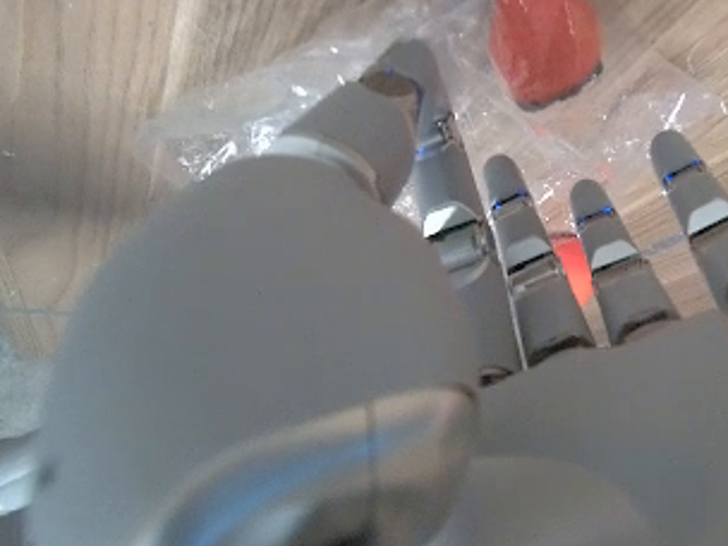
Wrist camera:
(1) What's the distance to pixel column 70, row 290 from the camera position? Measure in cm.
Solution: 53 centimetres
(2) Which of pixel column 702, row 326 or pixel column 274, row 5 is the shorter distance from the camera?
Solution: pixel column 702, row 326
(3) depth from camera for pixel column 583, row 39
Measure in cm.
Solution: 15 centimetres
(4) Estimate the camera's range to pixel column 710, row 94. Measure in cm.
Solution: 21 centimetres
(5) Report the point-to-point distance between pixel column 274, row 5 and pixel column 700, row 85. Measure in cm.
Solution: 18 centimetres
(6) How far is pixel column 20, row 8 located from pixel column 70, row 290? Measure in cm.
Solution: 35 centimetres
